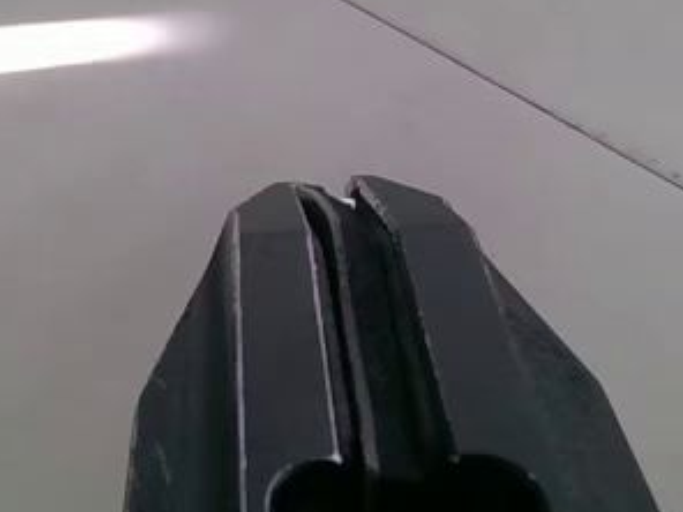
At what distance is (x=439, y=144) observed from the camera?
18.8cm

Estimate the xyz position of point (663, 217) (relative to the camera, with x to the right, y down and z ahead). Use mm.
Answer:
(62, -8, 183)

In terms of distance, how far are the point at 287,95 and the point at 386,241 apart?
121mm

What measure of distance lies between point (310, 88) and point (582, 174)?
5.8 centimetres

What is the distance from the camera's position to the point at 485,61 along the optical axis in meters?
0.205

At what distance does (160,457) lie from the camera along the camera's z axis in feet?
0.204

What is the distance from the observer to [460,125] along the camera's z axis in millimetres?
192

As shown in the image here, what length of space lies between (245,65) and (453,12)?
5.3cm

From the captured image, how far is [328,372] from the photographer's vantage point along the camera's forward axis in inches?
2.53

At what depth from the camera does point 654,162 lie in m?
0.192

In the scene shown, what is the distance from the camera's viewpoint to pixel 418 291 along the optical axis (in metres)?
0.069

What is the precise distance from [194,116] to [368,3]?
55 millimetres

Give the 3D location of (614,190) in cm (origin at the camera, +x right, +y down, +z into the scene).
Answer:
(5.4, -1.3, 18.6)

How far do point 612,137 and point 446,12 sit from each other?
0.159 feet

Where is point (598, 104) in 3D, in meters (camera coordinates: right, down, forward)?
(0.055, -0.033, 0.200)

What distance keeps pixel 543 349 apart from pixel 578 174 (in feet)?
0.407

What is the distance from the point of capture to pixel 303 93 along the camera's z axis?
19.2cm

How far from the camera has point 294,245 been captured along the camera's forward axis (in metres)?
0.073
